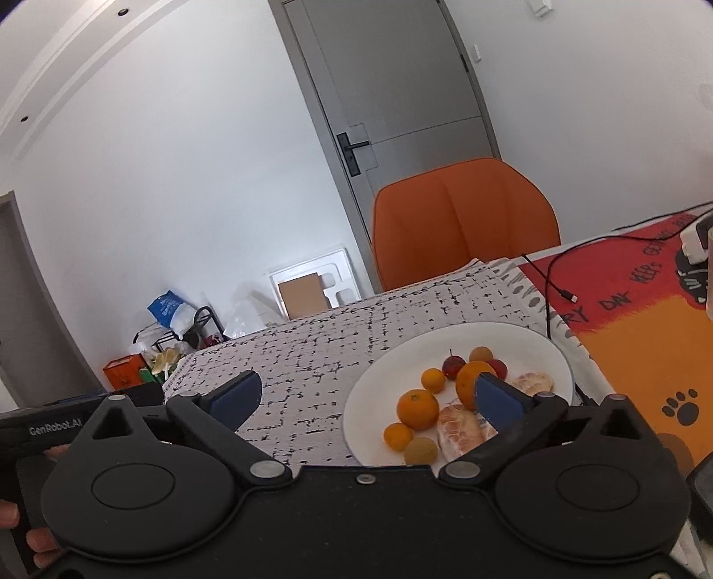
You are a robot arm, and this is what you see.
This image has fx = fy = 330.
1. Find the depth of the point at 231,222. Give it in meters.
Around 1.741 m
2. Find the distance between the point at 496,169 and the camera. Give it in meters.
Around 0.771 m
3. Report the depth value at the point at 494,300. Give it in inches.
Around 17.2 in
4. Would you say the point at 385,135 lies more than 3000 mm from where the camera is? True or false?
False
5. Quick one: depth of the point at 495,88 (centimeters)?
Around 125.1 cm
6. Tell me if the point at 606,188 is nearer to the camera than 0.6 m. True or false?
False
